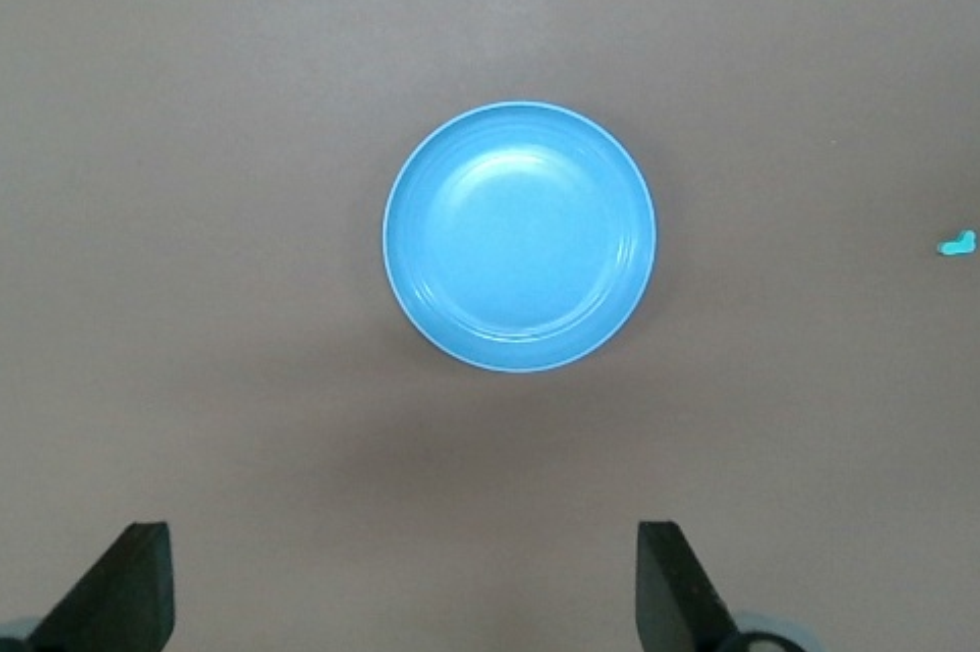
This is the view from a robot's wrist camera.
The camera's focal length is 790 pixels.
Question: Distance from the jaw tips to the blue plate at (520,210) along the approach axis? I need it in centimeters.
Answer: 42.8 centimeters forward.

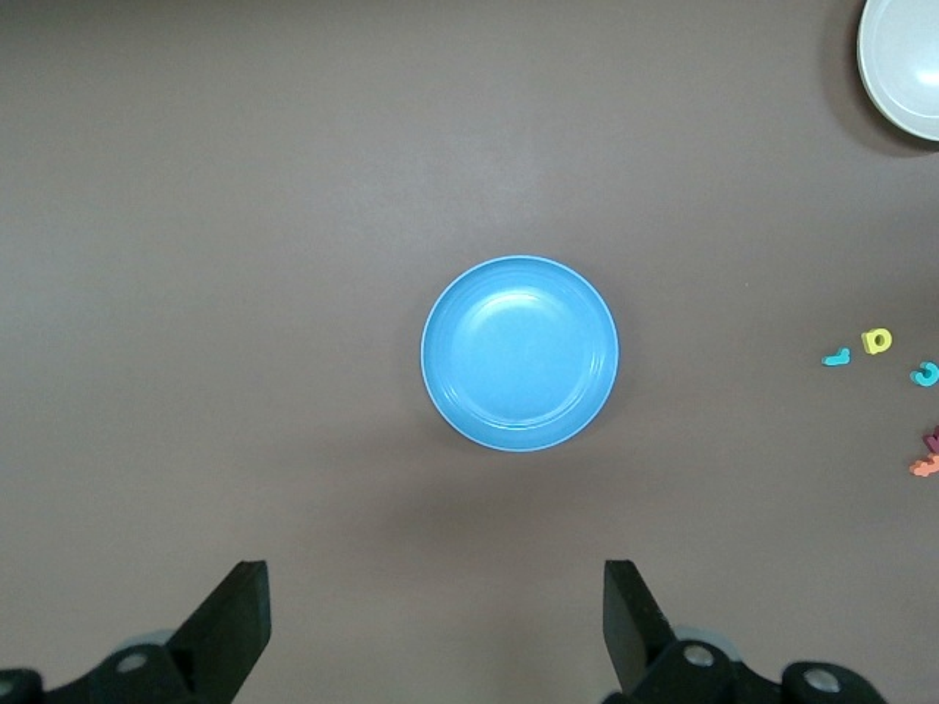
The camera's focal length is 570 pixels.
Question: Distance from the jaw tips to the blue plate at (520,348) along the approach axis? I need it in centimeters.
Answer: 42.6 centimeters forward.

